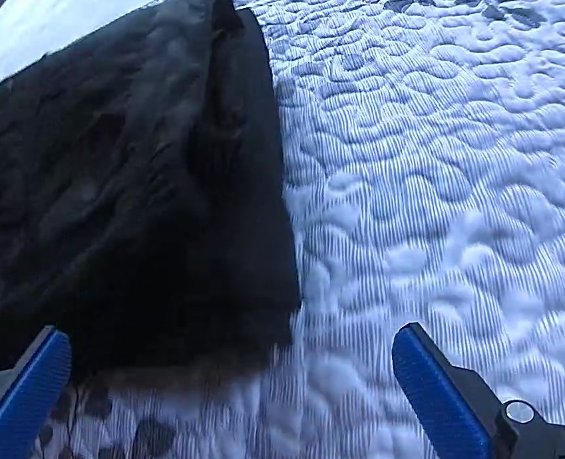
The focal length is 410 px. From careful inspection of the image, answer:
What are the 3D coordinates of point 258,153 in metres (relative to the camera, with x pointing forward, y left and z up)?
(0.186, 0.011, 0.035)

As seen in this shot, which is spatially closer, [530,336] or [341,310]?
[530,336]

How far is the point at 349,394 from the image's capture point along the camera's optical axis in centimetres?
16.7

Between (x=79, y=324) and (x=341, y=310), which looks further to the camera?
(x=341, y=310)

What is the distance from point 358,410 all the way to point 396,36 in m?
0.258

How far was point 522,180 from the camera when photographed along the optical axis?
0.185 metres

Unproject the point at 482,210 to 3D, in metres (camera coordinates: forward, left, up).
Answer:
(0.185, -0.100, 0.008)

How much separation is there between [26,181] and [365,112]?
0.682 feet

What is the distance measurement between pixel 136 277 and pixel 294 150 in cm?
13.2

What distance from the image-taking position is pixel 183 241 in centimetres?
15.5

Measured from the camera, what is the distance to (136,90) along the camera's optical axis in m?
0.178

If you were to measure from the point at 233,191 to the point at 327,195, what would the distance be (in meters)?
0.066

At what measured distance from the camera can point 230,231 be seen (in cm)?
16.7

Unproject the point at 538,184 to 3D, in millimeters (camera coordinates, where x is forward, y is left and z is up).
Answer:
(181, -134, 21)

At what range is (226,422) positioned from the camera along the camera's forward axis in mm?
179

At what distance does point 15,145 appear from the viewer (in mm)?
213

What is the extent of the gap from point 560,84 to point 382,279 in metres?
0.173

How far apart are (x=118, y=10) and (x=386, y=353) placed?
2.075 ft

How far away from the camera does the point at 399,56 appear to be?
267 mm

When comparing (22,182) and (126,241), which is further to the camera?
(22,182)

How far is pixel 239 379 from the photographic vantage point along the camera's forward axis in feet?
0.612
